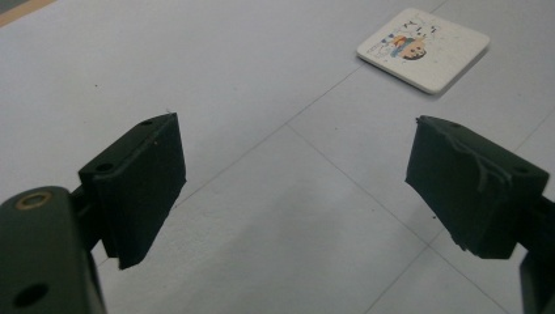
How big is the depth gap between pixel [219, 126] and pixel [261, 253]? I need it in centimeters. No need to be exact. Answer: 4
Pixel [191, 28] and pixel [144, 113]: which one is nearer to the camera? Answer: pixel [144, 113]
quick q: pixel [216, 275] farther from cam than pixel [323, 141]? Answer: No.
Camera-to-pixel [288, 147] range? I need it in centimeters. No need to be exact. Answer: 16
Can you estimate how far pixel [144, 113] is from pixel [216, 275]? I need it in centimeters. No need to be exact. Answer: 12
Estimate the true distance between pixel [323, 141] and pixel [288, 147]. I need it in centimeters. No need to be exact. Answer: 2
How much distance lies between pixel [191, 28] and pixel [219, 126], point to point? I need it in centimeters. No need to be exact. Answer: 11
